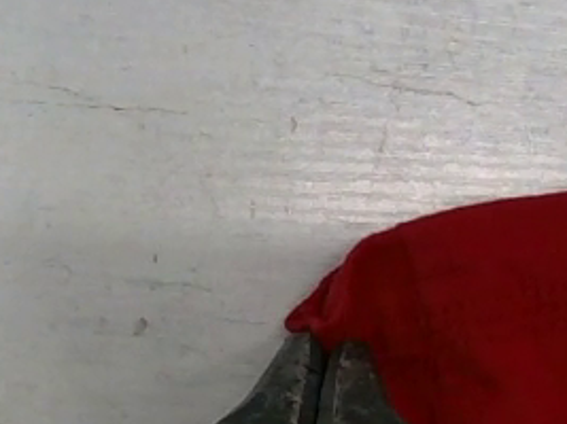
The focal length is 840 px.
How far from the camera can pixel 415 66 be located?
6.11 inches

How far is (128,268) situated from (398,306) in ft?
0.162

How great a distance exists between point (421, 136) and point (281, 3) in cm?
3.6

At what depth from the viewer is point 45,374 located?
15.3 cm

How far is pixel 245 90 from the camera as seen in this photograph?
156 mm

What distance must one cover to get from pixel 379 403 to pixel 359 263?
4.7cm

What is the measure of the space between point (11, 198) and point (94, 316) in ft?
0.086

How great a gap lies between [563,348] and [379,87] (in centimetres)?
5.9

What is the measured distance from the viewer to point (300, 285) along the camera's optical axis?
153mm

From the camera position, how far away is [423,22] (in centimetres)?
15.6

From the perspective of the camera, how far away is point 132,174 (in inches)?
6.11

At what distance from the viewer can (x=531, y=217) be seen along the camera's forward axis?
0.151 metres

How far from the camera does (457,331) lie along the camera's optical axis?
14.8 cm

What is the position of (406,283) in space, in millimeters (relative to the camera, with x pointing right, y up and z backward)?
(23, -13, -150)

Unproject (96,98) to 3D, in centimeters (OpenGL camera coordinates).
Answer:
(-3.3, 2.0, -15.6)

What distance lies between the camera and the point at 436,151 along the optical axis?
0.154 m

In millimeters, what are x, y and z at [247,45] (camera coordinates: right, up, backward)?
(-6, 30, -156)
